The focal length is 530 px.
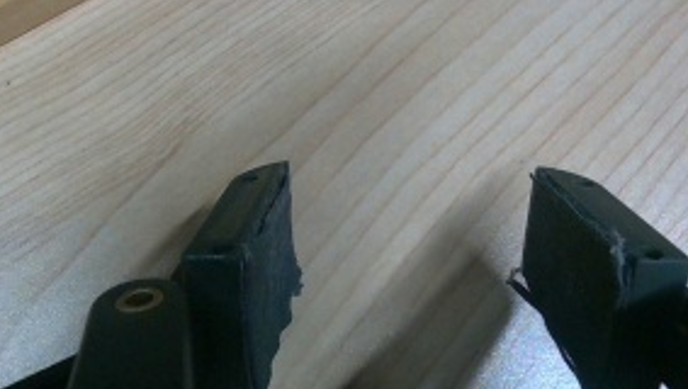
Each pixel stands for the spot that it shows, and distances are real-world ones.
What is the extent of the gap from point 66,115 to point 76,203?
0.83 inches

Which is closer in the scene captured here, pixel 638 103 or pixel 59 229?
pixel 59 229

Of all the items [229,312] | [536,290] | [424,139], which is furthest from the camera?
[424,139]

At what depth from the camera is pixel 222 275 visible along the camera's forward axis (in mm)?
68

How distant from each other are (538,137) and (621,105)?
26 millimetres

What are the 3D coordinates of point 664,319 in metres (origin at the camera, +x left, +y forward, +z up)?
(-0.043, 0.069, -0.017)

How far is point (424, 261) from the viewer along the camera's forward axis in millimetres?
111

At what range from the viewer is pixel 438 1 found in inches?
5.43

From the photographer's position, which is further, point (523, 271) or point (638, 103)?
point (638, 103)

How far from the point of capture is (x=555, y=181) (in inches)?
3.36

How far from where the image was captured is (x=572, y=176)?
0.09 metres

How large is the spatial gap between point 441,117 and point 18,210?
0.304 ft

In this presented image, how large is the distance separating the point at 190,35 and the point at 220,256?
0.08 meters

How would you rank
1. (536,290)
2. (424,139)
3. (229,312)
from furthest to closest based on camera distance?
(424,139)
(536,290)
(229,312)

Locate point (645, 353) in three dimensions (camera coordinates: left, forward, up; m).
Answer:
(-0.041, 0.070, -0.022)

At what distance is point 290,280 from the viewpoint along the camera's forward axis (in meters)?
0.10

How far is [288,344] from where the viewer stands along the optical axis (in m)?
0.10

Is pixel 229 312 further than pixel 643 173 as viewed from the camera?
No

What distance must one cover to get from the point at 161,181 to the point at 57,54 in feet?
0.13

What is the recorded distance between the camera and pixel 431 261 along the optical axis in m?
0.11

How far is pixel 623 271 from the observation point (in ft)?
0.22

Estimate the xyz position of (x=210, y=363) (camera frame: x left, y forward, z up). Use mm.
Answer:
(18, 72, -23)

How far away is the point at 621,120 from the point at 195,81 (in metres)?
0.10
